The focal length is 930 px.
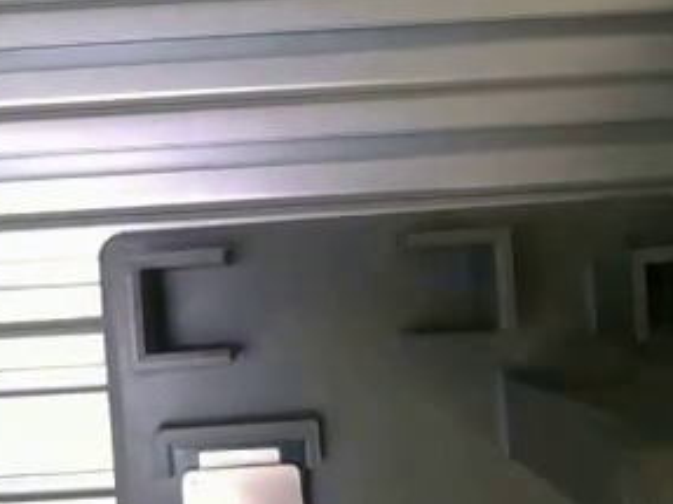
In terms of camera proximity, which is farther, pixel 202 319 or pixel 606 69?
pixel 606 69

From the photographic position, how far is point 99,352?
1.084 ft

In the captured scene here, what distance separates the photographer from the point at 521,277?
33.8cm

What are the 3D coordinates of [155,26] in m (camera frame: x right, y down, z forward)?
(-0.066, -0.082, 0.338)

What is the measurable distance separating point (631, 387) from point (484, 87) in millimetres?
122

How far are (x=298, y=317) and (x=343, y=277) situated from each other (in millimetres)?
21

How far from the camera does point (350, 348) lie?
13.08 inches

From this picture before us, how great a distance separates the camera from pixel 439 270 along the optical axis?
1.100 ft

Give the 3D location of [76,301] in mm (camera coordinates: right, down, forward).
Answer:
(-95, 18, 331)

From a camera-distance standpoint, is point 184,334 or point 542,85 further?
point 542,85

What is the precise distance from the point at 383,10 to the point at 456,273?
0.100 m

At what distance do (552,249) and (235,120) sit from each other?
12.4 cm

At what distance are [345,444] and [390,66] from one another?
13.8 centimetres

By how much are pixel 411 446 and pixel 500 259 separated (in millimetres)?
79

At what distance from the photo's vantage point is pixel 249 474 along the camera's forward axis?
0.313 metres

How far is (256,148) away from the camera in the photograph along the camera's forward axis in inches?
13.40

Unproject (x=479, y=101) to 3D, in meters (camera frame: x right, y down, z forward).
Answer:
(0.052, -0.054, 0.346)

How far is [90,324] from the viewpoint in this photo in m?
0.332

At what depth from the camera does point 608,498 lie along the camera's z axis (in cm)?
21.7

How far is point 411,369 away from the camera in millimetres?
334
